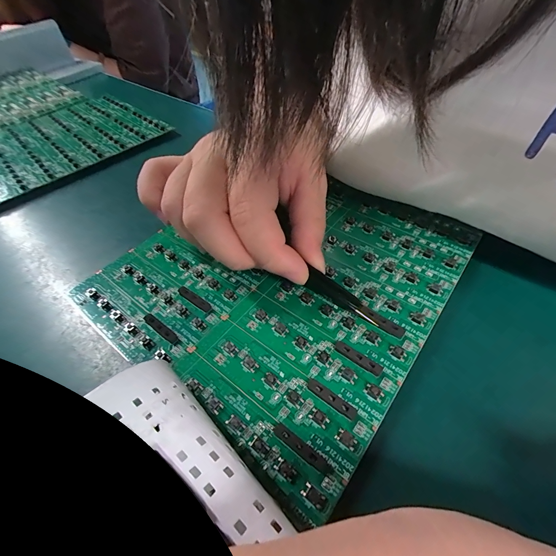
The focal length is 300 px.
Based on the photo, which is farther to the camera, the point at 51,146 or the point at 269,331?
the point at 51,146

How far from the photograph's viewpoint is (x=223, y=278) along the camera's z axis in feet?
0.560

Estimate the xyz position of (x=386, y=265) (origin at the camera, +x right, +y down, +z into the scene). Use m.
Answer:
(0.061, -0.007, 0.170)

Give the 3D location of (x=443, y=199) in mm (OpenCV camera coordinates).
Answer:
(89, -43, 163)

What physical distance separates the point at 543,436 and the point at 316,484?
9.4 cm

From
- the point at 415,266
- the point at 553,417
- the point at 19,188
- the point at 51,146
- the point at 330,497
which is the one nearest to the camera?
the point at 330,497

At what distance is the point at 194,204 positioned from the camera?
0.445 ft

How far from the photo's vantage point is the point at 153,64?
2.166 feet

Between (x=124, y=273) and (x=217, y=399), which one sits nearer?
(x=217, y=399)

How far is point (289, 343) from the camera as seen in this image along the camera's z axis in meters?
0.143

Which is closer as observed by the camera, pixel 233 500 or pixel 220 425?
pixel 233 500

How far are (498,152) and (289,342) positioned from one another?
0.412 ft

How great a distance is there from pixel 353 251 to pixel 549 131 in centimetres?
9.6

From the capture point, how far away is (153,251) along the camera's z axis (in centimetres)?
18.7

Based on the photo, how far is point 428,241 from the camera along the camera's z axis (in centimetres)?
18.0

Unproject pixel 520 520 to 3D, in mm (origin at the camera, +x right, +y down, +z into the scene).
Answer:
(80, 80, 100)

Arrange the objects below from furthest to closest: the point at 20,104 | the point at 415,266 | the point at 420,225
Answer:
the point at 20,104, the point at 420,225, the point at 415,266

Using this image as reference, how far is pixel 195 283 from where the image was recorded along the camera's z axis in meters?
0.169

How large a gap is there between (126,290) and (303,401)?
114mm

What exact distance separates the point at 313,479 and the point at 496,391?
3.78 inches

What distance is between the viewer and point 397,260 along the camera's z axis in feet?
0.565

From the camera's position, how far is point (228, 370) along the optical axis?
13.7 cm

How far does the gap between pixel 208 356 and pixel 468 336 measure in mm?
135
